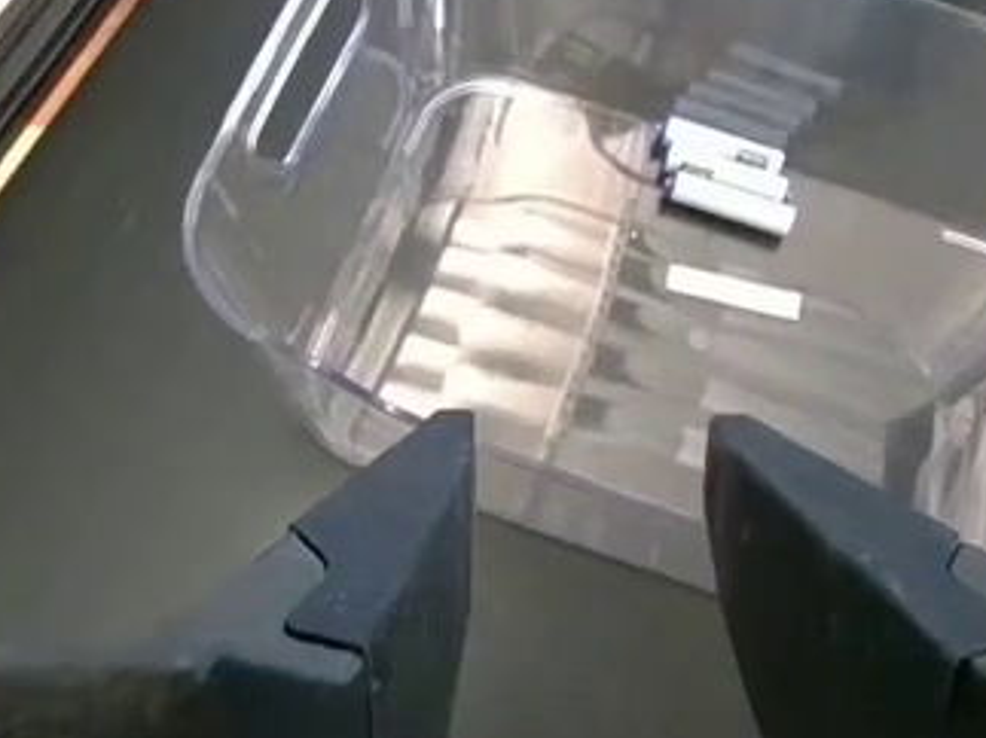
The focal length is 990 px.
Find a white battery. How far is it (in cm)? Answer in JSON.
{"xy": [761, 211], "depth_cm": 33.2}
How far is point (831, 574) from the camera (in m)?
0.074
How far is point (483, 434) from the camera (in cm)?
30.2
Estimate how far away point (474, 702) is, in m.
0.269
